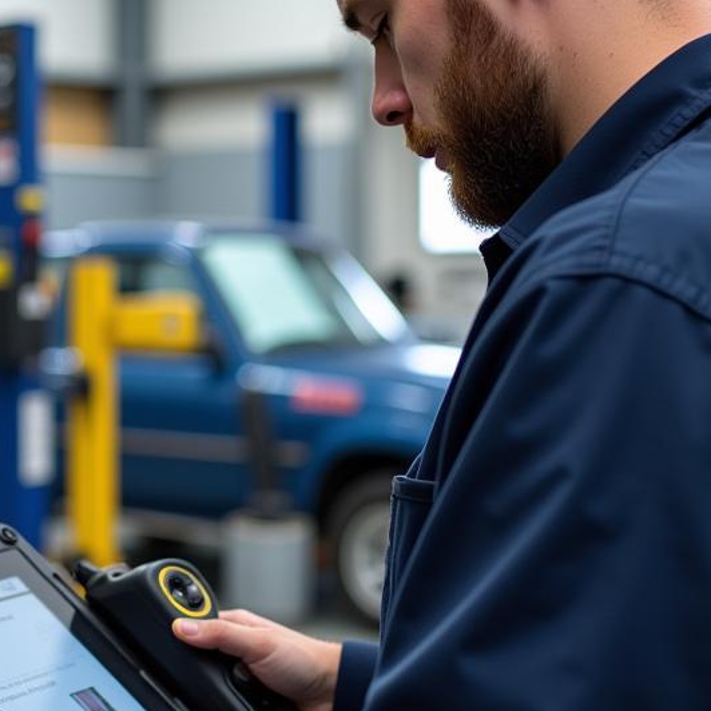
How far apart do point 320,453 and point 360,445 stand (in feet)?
0.67

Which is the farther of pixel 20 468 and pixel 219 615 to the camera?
pixel 20 468

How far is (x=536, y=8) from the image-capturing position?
1.16 m

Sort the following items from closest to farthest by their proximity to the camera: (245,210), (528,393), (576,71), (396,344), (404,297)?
(528,393), (576,71), (396,344), (404,297), (245,210)

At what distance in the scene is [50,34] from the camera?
44.6 feet

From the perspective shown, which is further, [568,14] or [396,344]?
[396,344]

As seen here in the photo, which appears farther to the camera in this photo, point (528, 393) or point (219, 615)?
point (219, 615)

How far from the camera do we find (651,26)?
116 centimetres

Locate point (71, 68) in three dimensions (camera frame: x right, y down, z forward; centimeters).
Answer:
(-253, -256, 1381)

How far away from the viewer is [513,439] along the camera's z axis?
99 cm

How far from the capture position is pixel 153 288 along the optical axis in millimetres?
6897

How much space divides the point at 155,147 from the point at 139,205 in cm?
153

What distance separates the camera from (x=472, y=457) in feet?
3.32

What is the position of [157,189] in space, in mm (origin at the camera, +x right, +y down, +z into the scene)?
(-1702, -1429, 13345)

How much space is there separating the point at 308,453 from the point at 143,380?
0.88 m

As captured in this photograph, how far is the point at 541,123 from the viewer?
1.19 m

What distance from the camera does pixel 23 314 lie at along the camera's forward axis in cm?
543

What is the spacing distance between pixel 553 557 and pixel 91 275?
18.0ft

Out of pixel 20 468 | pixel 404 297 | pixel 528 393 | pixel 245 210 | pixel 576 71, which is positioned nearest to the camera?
pixel 528 393

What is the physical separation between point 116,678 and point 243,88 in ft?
41.7

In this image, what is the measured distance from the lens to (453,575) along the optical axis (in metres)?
1.02

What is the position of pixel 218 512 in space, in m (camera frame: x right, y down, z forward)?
(-0.58, 0.66, 6.62)

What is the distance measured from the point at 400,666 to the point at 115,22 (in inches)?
545
